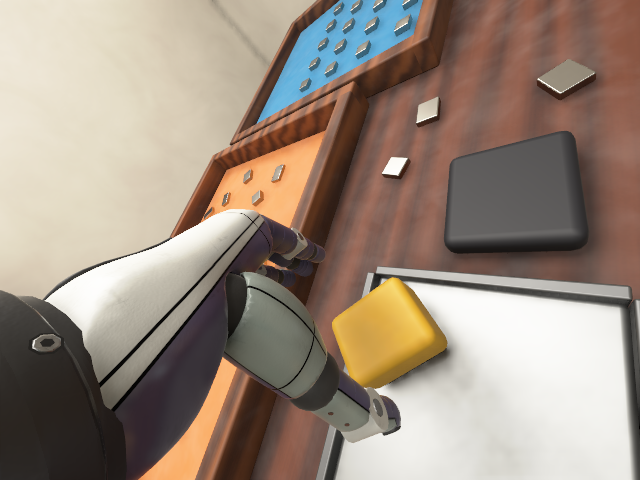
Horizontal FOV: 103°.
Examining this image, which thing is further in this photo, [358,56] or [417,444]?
[358,56]

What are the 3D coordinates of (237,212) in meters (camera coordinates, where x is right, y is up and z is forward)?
(-0.038, 0.013, 0.117)

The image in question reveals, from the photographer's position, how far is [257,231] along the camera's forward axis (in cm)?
11.3

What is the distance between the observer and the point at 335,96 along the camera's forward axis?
0.458m

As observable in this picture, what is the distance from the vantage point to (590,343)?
16.5 cm

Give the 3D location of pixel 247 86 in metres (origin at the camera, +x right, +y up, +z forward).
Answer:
(-0.557, 1.179, 1.967)

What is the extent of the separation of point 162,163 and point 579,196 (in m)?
1.830

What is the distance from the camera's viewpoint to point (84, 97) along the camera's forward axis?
129.9 cm

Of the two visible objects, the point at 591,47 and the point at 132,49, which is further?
the point at 132,49

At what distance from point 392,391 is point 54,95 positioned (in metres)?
1.855

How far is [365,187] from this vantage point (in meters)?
0.386

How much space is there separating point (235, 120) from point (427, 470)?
2126 mm

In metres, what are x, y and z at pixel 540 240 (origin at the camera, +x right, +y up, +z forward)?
(0.171, 0.000, 0.199)

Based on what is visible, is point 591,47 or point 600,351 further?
point 591,47

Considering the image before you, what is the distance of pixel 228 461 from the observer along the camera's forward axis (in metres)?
0.273

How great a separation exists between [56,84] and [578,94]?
6.237ft

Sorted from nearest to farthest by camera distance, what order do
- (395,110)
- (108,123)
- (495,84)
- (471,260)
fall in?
1. (471,260)
2. (495,84)
3. (395,110)
4. (108,123)

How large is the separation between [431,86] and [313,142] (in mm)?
237

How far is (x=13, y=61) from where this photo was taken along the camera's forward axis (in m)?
1.131

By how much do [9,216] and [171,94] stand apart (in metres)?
1.023

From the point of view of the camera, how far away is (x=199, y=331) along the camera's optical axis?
0.060 m

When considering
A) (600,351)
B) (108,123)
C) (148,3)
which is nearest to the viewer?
(600,351)

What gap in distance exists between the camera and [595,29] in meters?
0.269
